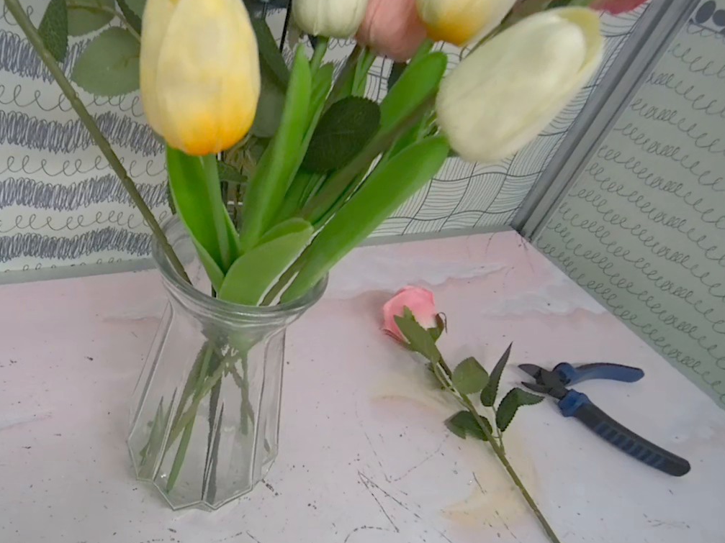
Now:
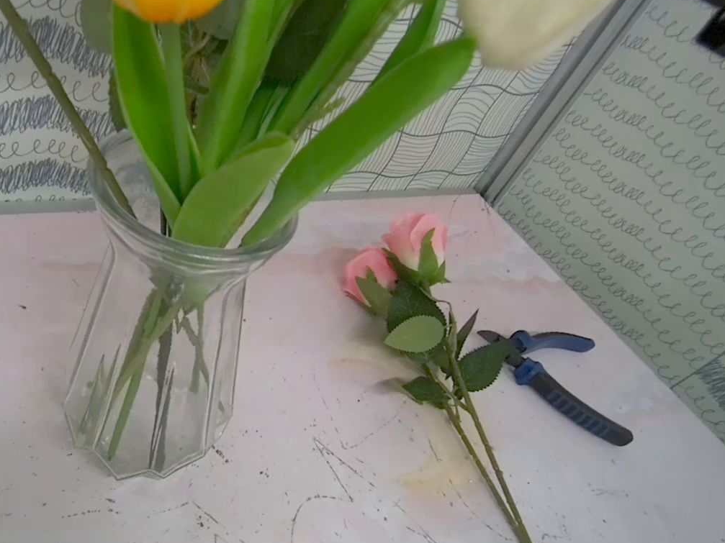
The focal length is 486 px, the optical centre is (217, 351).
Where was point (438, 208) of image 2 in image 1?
[474, 246]
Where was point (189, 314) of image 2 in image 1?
[236, 361]
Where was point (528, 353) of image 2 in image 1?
[572, 385]
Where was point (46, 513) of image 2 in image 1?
[116, 541]
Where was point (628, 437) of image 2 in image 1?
[685, 467]
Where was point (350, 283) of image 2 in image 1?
[388, 322]
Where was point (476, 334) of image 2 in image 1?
[516, 367]
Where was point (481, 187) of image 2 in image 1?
[517, 223]
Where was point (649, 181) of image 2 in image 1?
[690, 209]
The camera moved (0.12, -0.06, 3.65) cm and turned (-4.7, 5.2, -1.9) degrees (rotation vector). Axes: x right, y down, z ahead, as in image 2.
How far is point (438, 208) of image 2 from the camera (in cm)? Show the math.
Same point in image 1: (474, 246)
Lens distortion: small, but non-square pixels can throw off triangulation
Depth ≈ 63.8 cm
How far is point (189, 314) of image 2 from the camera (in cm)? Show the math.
Same point in image 1: (236, 361)
Lens distortion: small
With the camera's turn undone = (236, 361) rotated by (4.7, -5.2, 1.9) degrees = (192, 321)
Parallax in y = 321 − 314 = 7 px, too small to triangulate
Depth ≈ 22.6 cm
